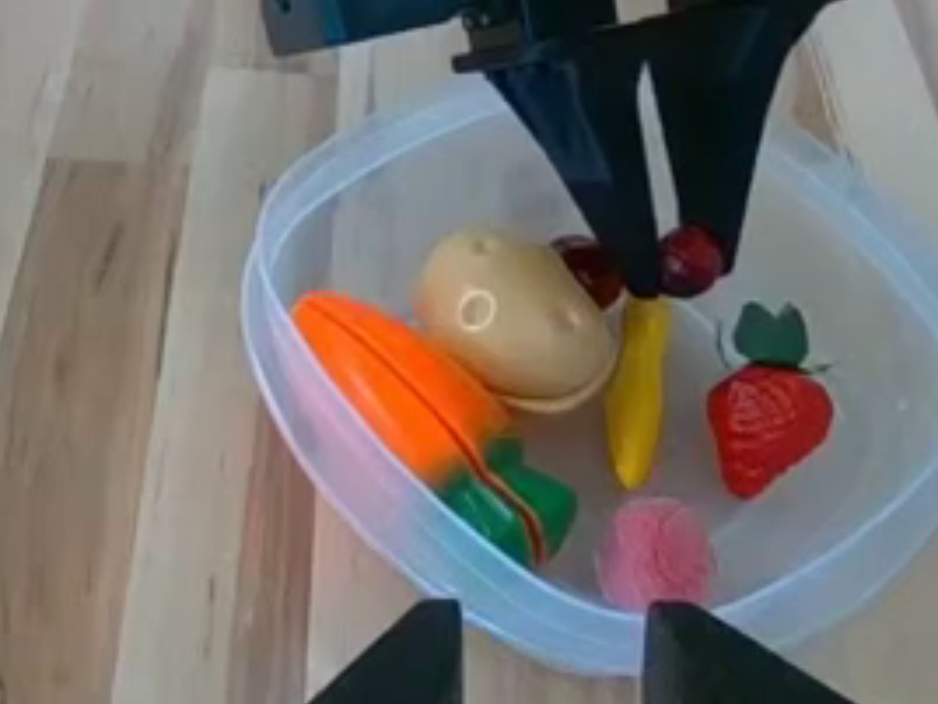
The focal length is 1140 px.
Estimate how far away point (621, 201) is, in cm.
26.8
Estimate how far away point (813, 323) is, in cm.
34.9
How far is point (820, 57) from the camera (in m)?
0.439
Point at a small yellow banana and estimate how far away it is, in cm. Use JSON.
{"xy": [638, 387], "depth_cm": 31.3}
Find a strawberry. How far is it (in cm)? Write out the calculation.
Pixel: (768, 411)
Opposite edges: (735, 328), (788, 466)
Apparent span = sqrt((788 - 735)^2 + (466 - 328)^2) = 148 px
Real span: about 4.2 cm
Distance from the camera = focal length * real span / apparent span = 1140 * 4.2 / 148 = 32.4 cm
